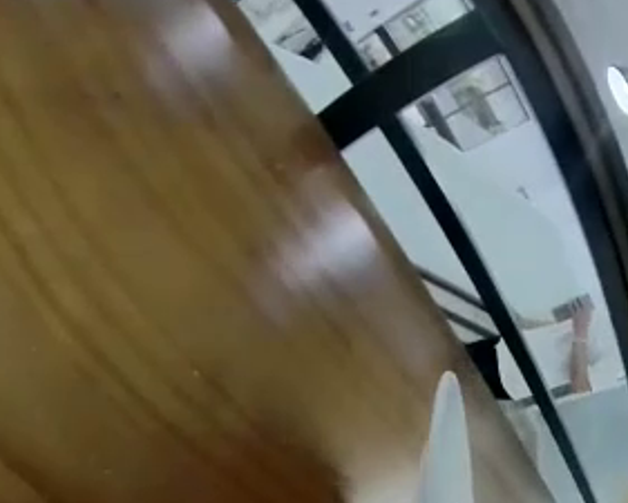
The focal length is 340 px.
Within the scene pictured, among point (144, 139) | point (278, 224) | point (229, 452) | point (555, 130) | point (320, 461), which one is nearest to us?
point (229, 452)

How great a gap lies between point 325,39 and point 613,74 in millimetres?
3750

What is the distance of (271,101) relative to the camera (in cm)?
33.3

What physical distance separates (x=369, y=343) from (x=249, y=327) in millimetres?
114

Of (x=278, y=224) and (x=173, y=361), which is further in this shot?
(x=278, y=224)

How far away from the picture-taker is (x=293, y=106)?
36.4 centimetres

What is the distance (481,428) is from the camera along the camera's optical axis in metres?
0.341

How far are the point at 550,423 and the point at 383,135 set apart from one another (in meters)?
0.608

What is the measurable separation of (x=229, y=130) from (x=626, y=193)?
1.439 feet

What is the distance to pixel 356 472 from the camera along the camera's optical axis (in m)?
0.185

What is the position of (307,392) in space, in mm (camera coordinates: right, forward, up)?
(-7, 196, -83)

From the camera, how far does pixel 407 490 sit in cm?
20.5

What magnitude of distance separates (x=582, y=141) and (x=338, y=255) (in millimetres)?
315

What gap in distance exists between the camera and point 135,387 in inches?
5.34

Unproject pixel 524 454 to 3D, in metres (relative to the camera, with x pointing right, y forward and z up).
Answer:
(0.335, 0.413, -0.330)

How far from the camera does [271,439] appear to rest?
0.537 ft

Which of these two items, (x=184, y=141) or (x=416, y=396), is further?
(x=416, y=396)

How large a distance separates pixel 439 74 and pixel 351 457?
41.9cm

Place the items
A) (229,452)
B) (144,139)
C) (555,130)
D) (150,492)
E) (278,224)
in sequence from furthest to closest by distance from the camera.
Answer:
(555,130), (278,224), (144,139), (229,452), (150,492)

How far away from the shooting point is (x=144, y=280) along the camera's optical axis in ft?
0.544

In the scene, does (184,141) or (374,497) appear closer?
(374,497)

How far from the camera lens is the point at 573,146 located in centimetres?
33.2

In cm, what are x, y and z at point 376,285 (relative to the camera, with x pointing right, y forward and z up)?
(5.8, 31.8, -3.1)
